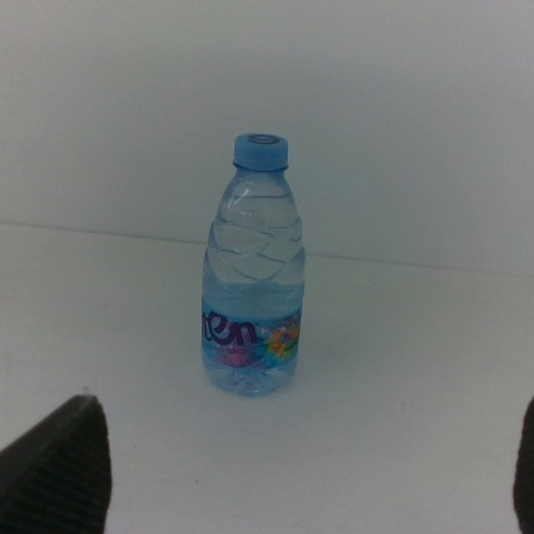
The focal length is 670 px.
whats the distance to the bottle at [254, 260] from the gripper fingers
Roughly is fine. The gap between the jaw tips and the bottle at [254, 260] is about 11 inches.
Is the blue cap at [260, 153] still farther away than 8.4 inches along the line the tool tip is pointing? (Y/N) Y
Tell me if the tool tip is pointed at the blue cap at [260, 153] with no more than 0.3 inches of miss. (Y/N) N
